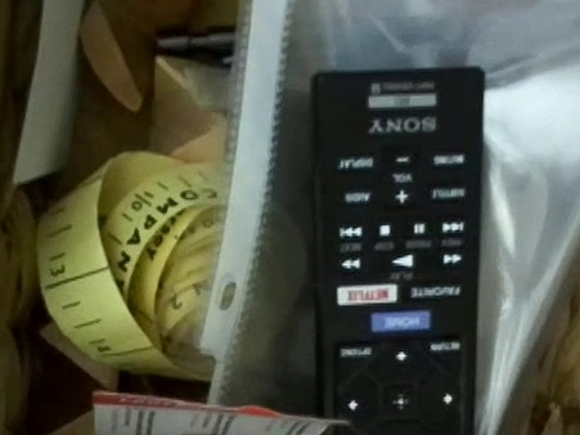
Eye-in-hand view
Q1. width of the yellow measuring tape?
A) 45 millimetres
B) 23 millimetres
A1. A) 45 millimetres

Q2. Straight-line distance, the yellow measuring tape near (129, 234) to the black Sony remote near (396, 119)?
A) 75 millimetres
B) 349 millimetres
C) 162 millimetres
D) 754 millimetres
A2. A) 75 millimetres

